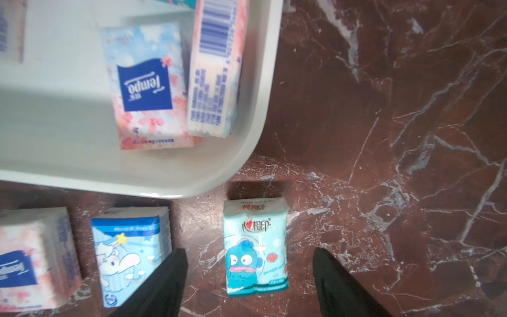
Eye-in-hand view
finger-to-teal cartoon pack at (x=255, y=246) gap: 5 cm
